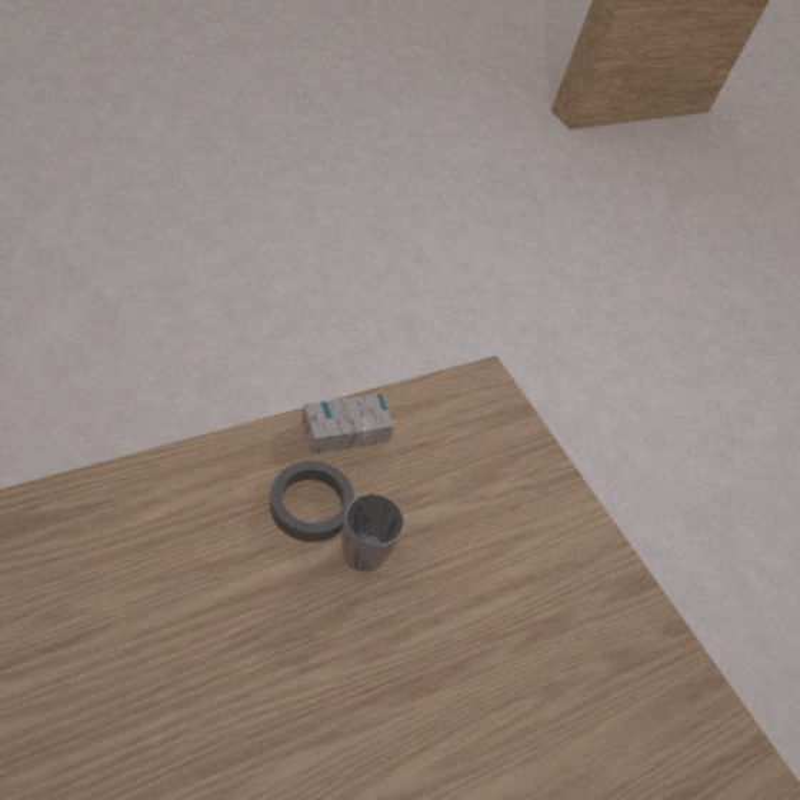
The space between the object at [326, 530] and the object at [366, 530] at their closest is 0.8 centimetres.
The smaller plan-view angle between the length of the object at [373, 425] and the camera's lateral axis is 19°.
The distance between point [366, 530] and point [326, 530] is 5.4 centimetres.
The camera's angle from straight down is 41°.
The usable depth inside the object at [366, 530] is 7.8 centimetres.
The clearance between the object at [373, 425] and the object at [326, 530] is 2.6 centimetres.
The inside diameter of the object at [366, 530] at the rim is 6.4 centimetres.
